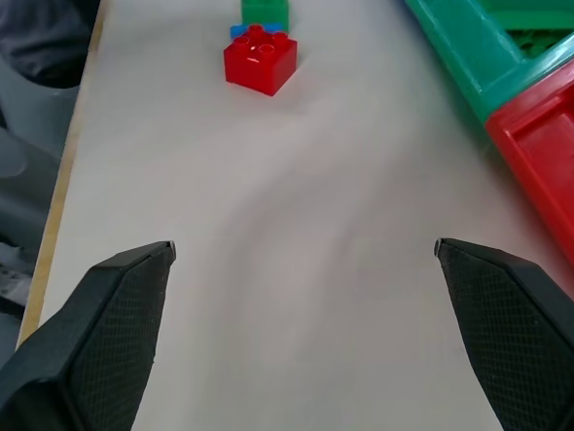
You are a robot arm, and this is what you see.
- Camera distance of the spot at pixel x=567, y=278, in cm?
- 15.4cm
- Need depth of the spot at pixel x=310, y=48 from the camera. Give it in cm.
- 26.0cm
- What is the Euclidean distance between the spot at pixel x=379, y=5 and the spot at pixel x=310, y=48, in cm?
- 8.2cm
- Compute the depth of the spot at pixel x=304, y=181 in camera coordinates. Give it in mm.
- 188mm
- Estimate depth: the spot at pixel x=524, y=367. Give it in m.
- 0.066m
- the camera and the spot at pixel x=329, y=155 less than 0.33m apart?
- Yes
